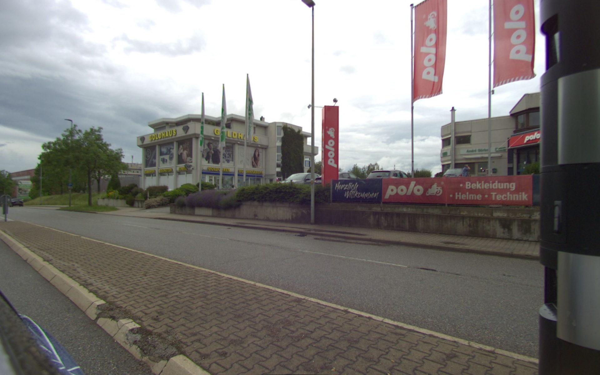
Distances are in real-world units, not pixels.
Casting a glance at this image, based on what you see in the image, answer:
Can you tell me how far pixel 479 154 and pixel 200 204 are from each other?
1085 inches

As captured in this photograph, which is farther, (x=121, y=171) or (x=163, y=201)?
(x=121, y=171)

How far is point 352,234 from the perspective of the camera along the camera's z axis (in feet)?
44.5

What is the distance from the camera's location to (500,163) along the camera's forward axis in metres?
30.4

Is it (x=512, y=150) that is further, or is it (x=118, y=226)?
(x=512, y=150)

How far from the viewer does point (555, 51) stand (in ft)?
5.04

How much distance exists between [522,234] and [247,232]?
943 cm

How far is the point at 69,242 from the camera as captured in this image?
27.8 ft

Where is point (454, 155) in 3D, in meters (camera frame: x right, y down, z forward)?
(16.68, -3.17, 32.73)

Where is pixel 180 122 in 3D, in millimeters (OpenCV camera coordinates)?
(-17435, -9459, 47366)

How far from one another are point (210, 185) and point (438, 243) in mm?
32049

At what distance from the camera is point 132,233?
454 inches

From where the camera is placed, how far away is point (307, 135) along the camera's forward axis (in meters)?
58.5

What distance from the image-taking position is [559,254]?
761cm

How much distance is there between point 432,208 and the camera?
11.5 metres

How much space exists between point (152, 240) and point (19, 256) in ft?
11.0

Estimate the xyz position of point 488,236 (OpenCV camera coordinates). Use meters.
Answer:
(6.37, 1.61, 10.30)

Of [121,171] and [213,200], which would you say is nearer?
[213,200]

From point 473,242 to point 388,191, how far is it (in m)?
3.86

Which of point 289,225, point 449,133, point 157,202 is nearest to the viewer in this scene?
point 289,225

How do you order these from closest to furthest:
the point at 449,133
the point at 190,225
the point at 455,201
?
the point at 455,201
the point at 190,225
the point at 449,133

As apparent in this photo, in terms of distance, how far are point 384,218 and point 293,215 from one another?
485 cm

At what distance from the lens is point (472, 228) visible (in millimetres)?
10595
